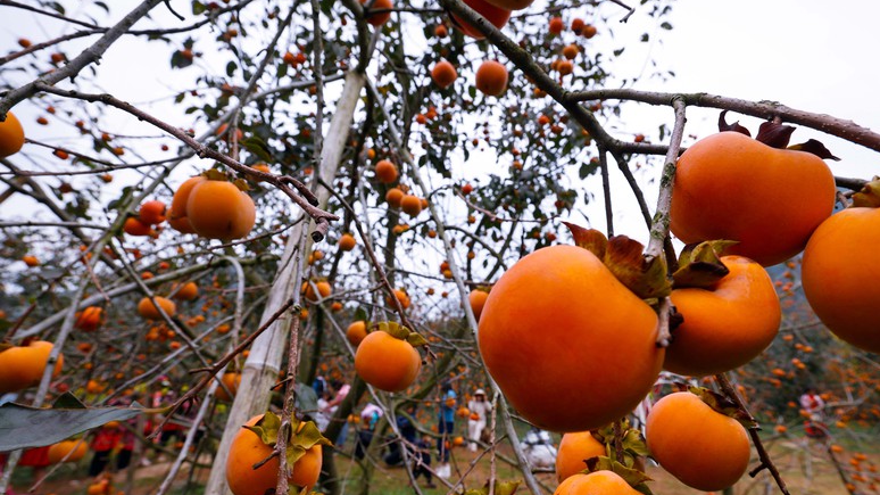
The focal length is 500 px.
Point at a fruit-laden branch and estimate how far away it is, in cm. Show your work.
Pixel: (218, 156)
Edge pixels: (46, 85), (337, 217)
Apparent size = √((337 − 46)² + (217 − 85)²) = 320 px
Actual size ≈ 25.0 cm
Distance = focal length × actual size ÷ apparent size = 500 × 25.0 ÷ 320 = 39.1 cm
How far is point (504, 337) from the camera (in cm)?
31.8
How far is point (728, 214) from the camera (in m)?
0.379
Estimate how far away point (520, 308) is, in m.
0.315
